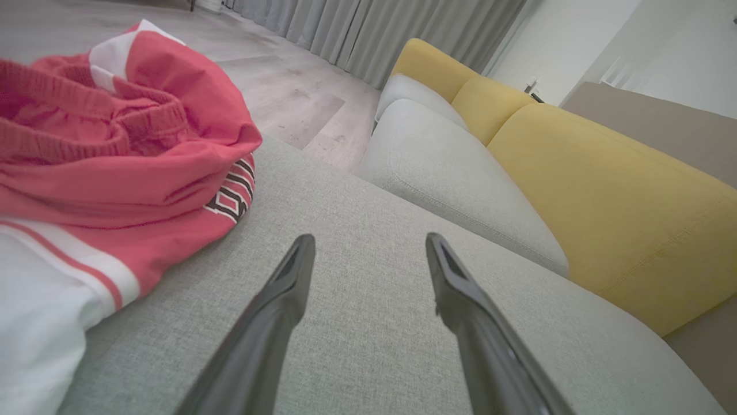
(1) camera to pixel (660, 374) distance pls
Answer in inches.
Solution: 14.8 inches, roughly.
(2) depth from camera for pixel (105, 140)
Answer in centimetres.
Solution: Somewhere near 14.8 centimetres.
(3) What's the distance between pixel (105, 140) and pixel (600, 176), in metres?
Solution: 1.077 metres or so.
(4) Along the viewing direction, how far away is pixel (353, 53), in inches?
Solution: It's roughly 128.0 inches from the lens.
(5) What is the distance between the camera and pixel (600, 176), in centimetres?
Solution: Roughly 82.0 centimetres from the viewpoint.
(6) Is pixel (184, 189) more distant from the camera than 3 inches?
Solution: Yes.
